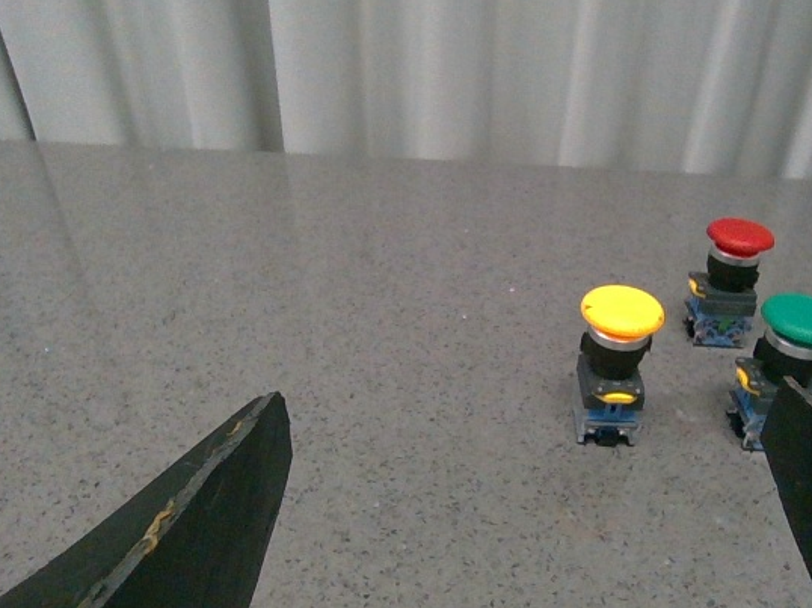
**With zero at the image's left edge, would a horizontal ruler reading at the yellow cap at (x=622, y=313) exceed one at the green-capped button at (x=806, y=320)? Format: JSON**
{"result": "no"}

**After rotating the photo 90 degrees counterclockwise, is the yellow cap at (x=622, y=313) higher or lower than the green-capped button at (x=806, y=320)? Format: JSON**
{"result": "lower"}

